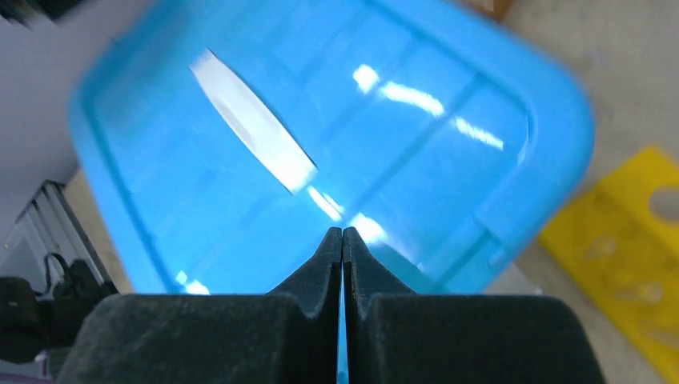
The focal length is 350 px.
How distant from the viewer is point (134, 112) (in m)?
0.264

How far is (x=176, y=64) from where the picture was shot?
261 mm

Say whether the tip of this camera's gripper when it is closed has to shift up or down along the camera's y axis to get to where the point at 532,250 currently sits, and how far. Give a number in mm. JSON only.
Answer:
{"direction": "down", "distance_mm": 32}

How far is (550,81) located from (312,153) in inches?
4.60

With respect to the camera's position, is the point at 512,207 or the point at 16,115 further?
the point at 16,115

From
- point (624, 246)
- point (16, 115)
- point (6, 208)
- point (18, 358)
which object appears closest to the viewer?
point (624, 246)

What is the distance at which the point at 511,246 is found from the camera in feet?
0.439

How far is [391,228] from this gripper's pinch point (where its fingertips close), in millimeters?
26

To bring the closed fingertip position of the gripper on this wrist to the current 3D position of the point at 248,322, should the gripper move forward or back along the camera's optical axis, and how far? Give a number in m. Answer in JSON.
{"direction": "back", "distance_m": 0.117}

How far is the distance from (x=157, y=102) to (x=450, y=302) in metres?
0.282

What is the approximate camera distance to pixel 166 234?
0.719ft

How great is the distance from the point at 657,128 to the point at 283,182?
1.034 feet

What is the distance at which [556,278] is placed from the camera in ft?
0.949

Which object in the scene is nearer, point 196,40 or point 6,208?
point 196,40

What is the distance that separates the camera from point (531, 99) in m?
0.145

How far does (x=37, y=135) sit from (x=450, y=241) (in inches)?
27.40

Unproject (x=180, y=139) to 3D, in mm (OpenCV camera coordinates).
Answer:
(-114, -39, 237)

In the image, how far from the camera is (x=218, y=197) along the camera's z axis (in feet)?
0.690

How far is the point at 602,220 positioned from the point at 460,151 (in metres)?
0.199

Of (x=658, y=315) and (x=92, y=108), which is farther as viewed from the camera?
(x=92, y=108)

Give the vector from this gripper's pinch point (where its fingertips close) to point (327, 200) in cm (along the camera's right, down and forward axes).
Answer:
(-0.8, -1.4, 3.0)

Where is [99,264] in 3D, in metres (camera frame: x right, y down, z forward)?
(-0.374, 0.103, 0.519)

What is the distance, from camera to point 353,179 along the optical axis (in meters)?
0.176

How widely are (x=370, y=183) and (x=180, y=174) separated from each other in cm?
13.4

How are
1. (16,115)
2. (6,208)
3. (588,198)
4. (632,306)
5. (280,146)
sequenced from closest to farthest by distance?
(280,146)
(632,306)
(588,198)
(16,115)
(6,208)

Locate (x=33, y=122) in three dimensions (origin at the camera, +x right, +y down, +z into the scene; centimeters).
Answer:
(-49.8, -11.8, 54.3)

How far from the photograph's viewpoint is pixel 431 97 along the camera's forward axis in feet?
0.559
